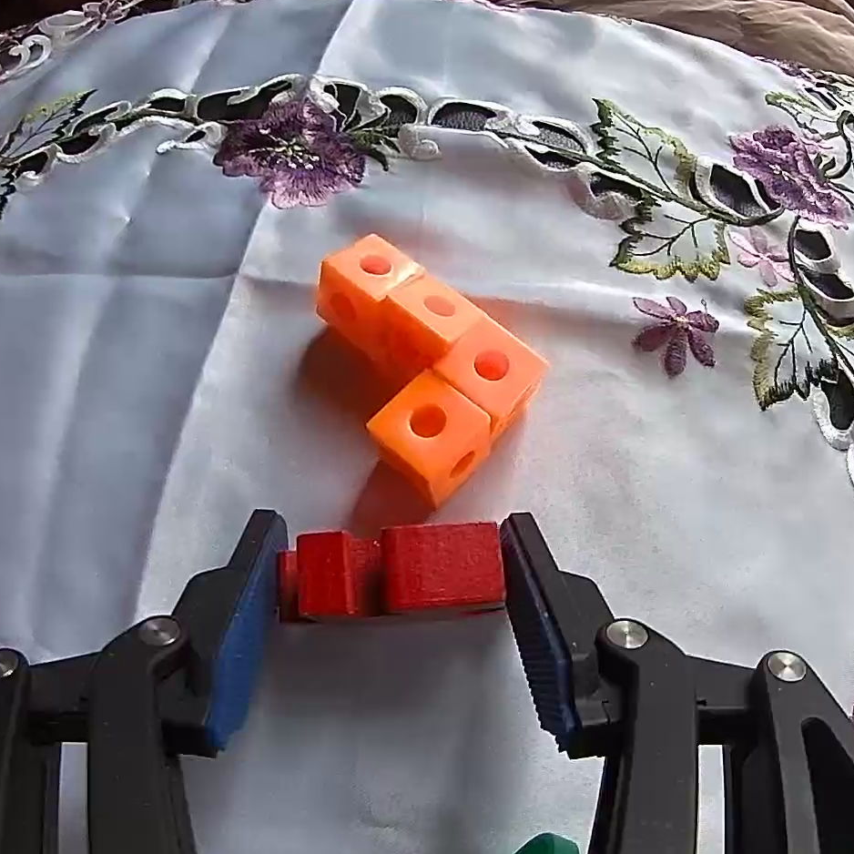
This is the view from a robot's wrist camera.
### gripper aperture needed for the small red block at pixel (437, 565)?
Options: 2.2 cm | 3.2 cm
2.2 cm

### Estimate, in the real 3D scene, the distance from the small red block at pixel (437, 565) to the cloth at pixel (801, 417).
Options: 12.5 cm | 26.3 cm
12.5 cm

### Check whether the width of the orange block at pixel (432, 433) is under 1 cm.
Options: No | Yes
No

